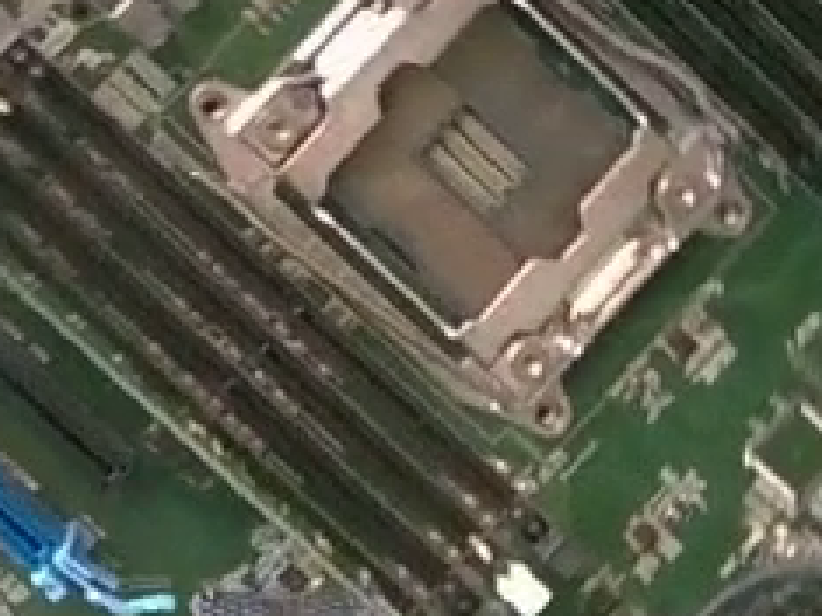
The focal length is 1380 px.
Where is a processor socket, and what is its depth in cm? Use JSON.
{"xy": [473, 152], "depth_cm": 28.5}
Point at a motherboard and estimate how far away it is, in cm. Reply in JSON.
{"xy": [309, 141], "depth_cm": 27.6}
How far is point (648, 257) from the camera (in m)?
0.282
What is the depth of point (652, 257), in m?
0.282
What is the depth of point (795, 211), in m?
0.289
